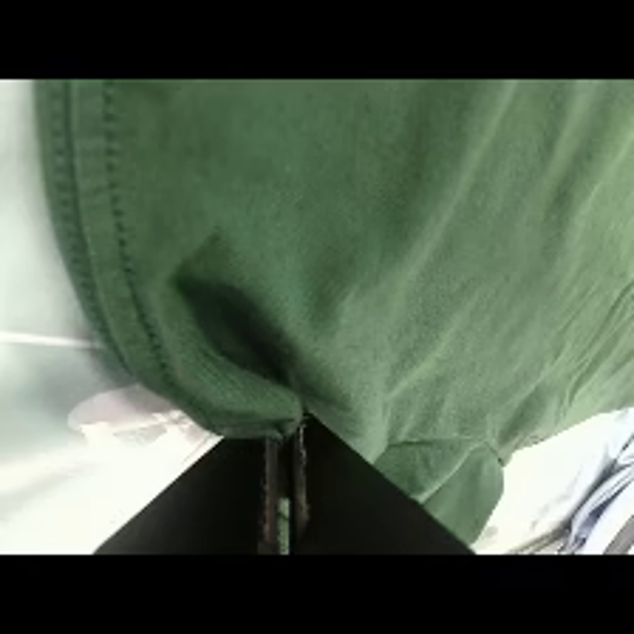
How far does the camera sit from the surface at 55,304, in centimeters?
approximately 11.2 cm

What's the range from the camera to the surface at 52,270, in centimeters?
approximately 10.8 cm

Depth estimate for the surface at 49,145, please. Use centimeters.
approximately 9.5 cm

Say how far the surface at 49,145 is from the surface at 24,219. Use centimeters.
approximately 1.2 cm

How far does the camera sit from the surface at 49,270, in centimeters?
approximately 10.8 cm

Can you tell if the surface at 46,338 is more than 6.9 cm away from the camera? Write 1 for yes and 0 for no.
1

